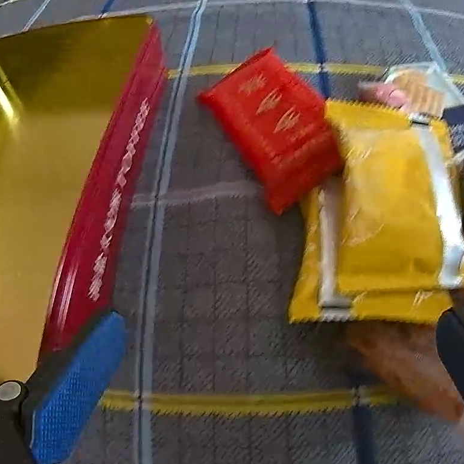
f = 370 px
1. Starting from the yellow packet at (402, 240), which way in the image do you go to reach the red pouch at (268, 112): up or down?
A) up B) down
A
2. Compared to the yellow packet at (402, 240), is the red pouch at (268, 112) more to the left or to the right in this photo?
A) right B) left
B
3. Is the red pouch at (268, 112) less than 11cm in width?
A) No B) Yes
B
